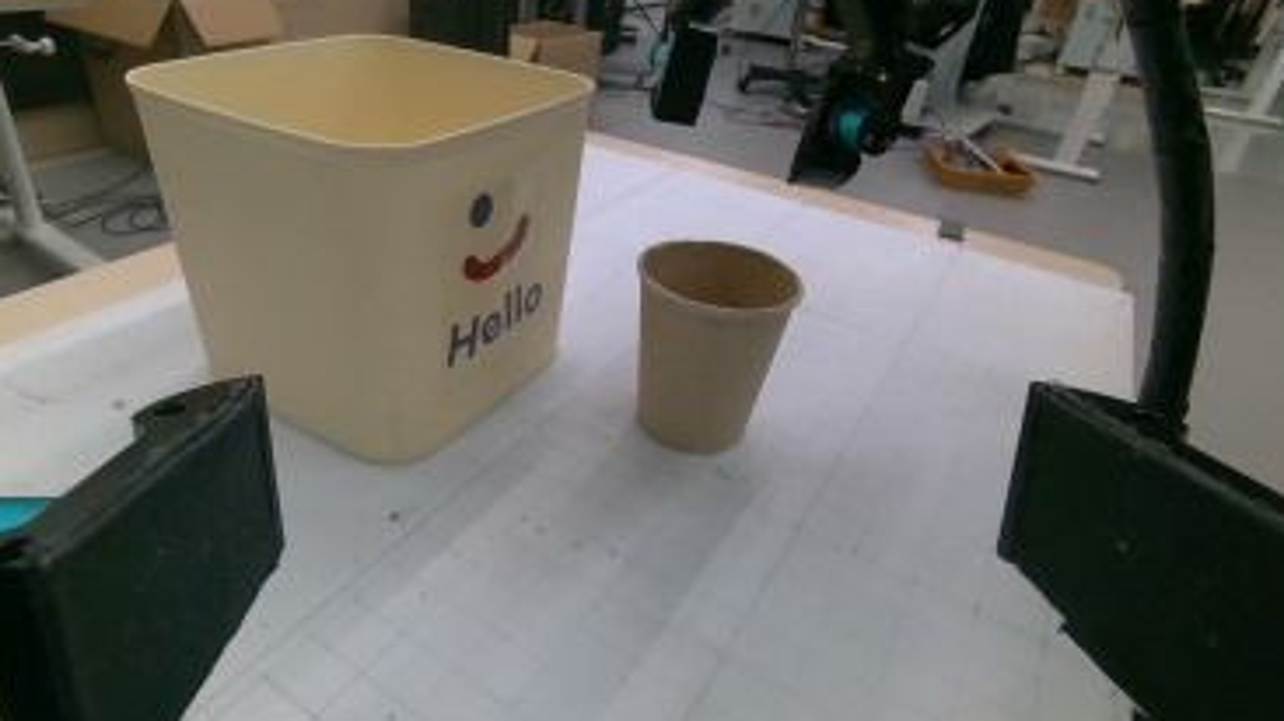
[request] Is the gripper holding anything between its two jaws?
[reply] No, the gripper's jaws are open and empty.
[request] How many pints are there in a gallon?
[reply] Eight pints
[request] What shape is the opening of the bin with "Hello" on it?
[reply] A square with rounded corners
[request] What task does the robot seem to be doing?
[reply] It seems to be getting ready to pick up the paper cup, perhaps to put it in the bin.
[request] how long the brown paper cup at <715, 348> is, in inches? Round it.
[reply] 4 inches
